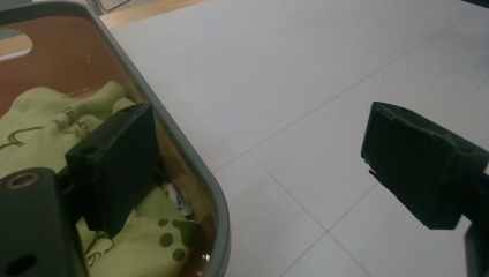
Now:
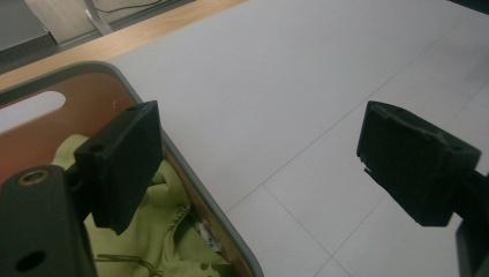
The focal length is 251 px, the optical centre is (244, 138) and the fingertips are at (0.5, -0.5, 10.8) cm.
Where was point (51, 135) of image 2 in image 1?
[10, 84]
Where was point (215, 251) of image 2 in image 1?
[183, 215]
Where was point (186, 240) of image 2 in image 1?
[149, 200]
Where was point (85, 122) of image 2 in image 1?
[54, 74]
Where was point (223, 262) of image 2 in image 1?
[188, 220]
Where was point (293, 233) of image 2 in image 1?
[282, 204]
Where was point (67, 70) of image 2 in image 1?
[37, 8]
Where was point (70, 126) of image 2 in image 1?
[35, 76]
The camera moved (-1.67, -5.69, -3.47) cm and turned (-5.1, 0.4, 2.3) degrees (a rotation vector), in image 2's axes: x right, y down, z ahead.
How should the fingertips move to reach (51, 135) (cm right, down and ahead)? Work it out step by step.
Same point in image 1: (10, 84)
Lens distortion: small
Corrected for the turn = (10, 84) rotated by (5.1, -0.4, -2.3) degrees = (-1, 70)
Shift in y = 70 - 135 = -65 px
Pixels from centre = 70 - 138 = -68 px
Depth = (focal length * move down - pixels from centre * move ahead) / shift = (251 * (-5.69) - (-68) * (-3.47)) / (-65) = (-1428.19 - 235.96) / (-65) = -1664.15 / (-65) = 25.6 cm
Right of the camera: about -19.9 cm
Down from the camera: about -0.3 cm
From the fingertips = (right, down, depth) - fingertips = (-19.9, -0.3, 25.6) - (0.5, -0.5, 10.8) = (-20.4, 0.2, 14.8) cm
Between the fingers? no
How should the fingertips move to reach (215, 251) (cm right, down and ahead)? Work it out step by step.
Same point in image 1: (183, 215)
Lens distortion: small
Corrected for the turn = (183, 215) rotated by (5.1, -0.4, -2.3) degrees = (185, 194)
Shift in y = 194 - 251 = -57 px
Pixels from centre = 194 - 138 = 56 px
Depth = (focal length * move down - pixels from centre * move ahead) / shift = (251 * (-5.69) - 56 * (-3.47)) / (-57) = (-1428.19 - (-194.32)) / (-57) = -1233.87 / (-57) = 21.6 cm
Right of the camera = (x - centre x) * depth / focal length = (215 - 244) * 21.6 / 251 = -2.5 cm
Down from the camera = (y - centre y) * depth / focal length = (251 - 138) * 21.6 / 251 = 9.7 cm
From the fingertips = (right, down, depth) - fingertips = (-2.5, 9.7, 21.6) - (0.5, -0.5, 10.8) = (-3.0, 10.2, 10.8) cm
Between the fingers? no
